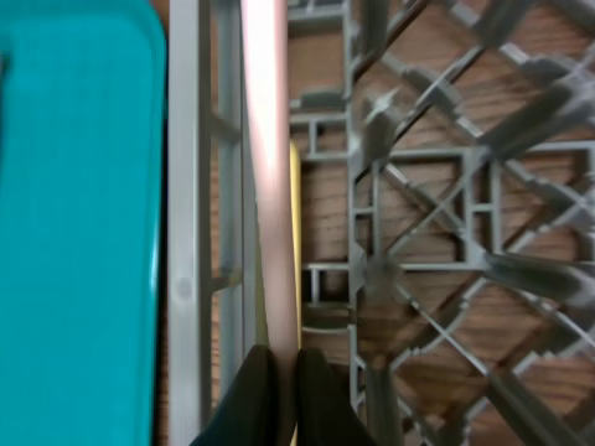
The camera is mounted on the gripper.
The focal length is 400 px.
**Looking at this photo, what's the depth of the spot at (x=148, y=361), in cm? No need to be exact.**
21 cm

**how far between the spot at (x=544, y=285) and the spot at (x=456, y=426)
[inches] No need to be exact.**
3 in

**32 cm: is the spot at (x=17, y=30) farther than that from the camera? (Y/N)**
N

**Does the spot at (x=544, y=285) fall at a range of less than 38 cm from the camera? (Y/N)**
Y

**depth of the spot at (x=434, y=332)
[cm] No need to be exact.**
19 cm

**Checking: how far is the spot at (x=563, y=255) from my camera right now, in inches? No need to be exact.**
7 in

